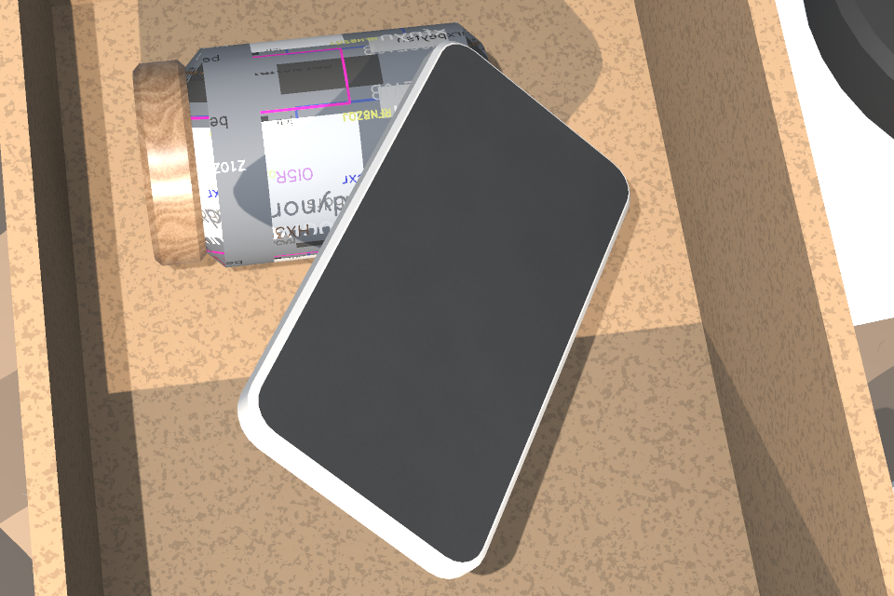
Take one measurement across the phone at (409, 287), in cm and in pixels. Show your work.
Real span ≈ 7.3 cm
Opposite edges: (324, 241), (561, 370)
Span in the image = √((561 − 324)² + (370 − 241)²) = 270 px
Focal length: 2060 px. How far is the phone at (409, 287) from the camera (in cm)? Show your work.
Distance = focal length × real span / span in the image = 2060 × 7.3 / 270 = 55.7 cm
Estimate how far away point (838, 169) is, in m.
0.653
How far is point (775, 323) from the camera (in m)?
0.544
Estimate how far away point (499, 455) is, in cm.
51.6
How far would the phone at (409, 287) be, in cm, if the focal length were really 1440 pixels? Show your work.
Distance = focal length × real span / span in the image = 1440 × 7.3 / 270 = 38.9 cm
